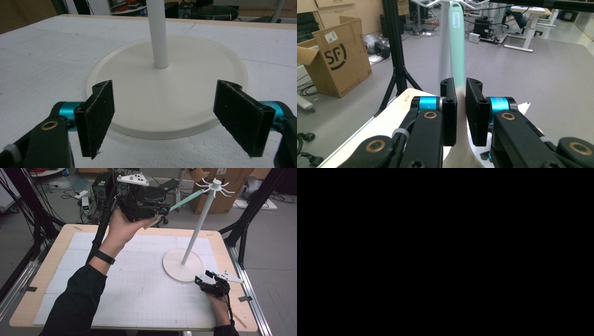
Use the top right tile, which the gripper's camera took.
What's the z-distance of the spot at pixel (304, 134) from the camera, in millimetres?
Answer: 1129 mm.
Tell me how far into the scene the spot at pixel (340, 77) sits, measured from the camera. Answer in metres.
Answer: Estimated at 1.497 m.
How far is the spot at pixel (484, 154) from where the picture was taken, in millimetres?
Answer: Close to 412 mm.
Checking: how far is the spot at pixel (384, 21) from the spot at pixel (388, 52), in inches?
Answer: About 40.7 in.
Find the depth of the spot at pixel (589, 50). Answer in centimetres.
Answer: Looks like 292.3 cm.
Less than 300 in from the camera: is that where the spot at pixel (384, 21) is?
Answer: Yep.
